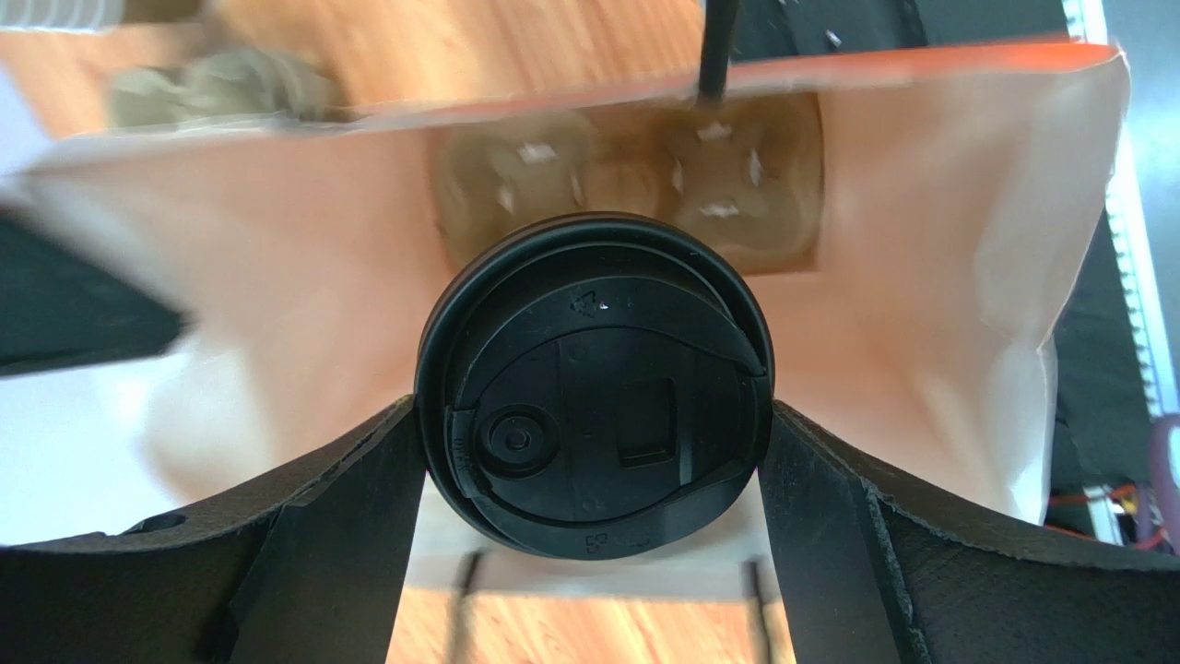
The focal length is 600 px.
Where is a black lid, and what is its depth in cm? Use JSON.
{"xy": [595, 385], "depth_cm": 12.7}
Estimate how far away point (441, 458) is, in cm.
13.5
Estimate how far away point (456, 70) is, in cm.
42.3
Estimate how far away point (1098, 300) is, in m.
0.32
